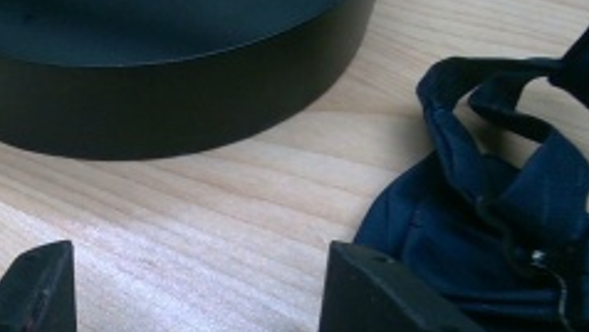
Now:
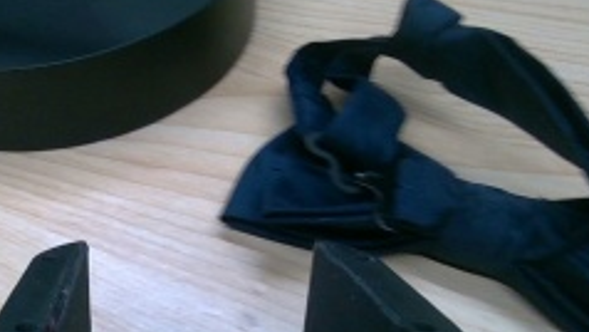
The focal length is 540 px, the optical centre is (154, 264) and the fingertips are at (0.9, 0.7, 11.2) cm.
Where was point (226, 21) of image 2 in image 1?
[346, 24]
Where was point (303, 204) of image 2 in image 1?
[455, 281]
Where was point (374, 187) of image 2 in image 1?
[555, 272]
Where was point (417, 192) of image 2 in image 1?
out of view
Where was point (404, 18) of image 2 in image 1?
[586, 39]
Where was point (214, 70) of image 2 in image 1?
[323, 80]
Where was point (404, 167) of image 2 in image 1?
out of view
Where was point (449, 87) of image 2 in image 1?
out of view
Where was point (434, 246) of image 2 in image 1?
out of view
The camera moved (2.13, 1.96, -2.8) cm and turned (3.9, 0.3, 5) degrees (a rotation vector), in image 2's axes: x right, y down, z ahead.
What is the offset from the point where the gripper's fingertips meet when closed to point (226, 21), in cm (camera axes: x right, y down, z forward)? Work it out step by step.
Same point in image 1: (346, 24)
Lens distortion: small
Without the rotation = (346, 24) rotated by (-3.9, -0.3, -5) degrees = (318, 52)
Disparity in x = 318 - 226 = 92 px
Pixels from centre = 318 - 154 = 164 px
Depth = (focal length * move right - pixels from centre * move ahead) / disparity = (540 * 2.13 - 164 * (-2.8)) / 92 = (1150.2 - (-459.2)) / 92 = 1609.4 / 92 = 17.5 cm
Right of the camera = (x - centre x) * depth / focal length = (226 - 154) * 17.5 / 540 = 2.3 cm
Down from the camera = (y - centre y) * depth / focal length = (21 - 264) * 17.5 / 540 = -7.9 cm
From the fingertips = (right, down, depth) - fingertips = (2.3, -7.9, 17.5) - (0.9, 0.7, 11.2) = (1.4, -8.6, 6.3) cm
Would the fingertips close on that exact spot? no
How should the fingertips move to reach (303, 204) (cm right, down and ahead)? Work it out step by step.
Same point in image 1: (455, 281)
Lens distortion: small
Without the rotation = (455, 281) rotated by (-3.9, -0.3, -5) degrees = (454, 292)
Disparity in x = 454 - 303 = 151 px
Pixels from centre = 454 - 154 = 300 px
Depth = (focal length * move right - pixels from centre * move ahead) / disparity = (540 * 2.13 - 300 * (-2.8)) / 151 = (1150.2 - (-840)) / 151 = 1990.2 / 151 = 13.2 cm
Right of the camera = (x - centre x) * depth / focal length = (303 - 154) * 13.2 / 540 = 3.6 cm
Down from the camera = (y - centre y) * depth / focal length = (204 - 264) * 13.2 / 540 = -1.5 cm
From the fingertips = (right, down, depth) - fingertips = (3.6, -1.5, 13.2) - (0.9, 0.7, 11.2) = (2.7, -2.2, 2.0) cm
Would the fingertips close on that exact spot? no
